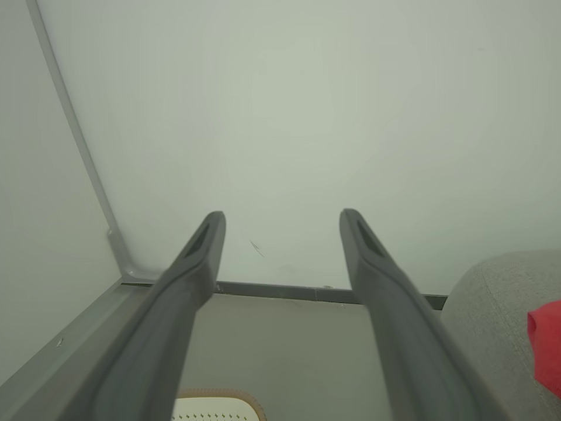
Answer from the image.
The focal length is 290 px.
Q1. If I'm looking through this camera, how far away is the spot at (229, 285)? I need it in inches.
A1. Its depth is about 35.9 inches.

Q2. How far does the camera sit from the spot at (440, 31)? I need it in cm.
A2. About 53.7 centimeters.

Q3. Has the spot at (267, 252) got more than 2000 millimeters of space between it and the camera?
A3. no

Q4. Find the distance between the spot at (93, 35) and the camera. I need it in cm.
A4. The spot at (93, 35) sits about 71.9 centimeters away.

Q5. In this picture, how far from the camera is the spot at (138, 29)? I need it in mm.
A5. Depth: 683 millimeters.

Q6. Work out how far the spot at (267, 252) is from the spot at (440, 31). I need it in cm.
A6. My estimate is 61.2 centimeters.

